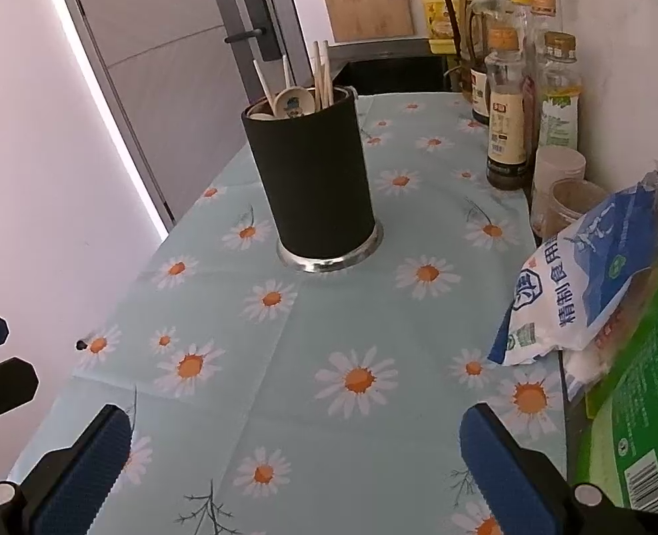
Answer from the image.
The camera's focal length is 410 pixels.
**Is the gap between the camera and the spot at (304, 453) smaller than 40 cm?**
yes

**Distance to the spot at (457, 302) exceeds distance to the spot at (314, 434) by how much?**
7.3 cm

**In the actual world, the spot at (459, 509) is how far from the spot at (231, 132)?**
158.1 cm

